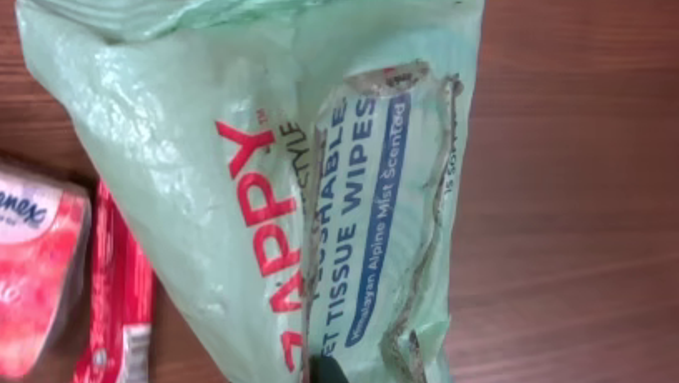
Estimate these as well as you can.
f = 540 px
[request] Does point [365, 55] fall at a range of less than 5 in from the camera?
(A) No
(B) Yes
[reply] (B)
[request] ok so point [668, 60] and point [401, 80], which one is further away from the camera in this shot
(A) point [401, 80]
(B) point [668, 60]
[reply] (B)
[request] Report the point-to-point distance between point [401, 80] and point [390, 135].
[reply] 0.3 in
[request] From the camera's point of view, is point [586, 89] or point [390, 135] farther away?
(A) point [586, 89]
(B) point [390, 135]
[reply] (A)
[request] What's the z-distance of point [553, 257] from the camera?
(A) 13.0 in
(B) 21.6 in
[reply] (A)
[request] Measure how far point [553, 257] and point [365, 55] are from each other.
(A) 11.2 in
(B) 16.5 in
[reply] (A)
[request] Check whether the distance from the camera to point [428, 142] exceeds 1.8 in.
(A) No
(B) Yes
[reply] (B)
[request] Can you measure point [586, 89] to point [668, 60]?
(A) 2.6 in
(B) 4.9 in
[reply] (A)
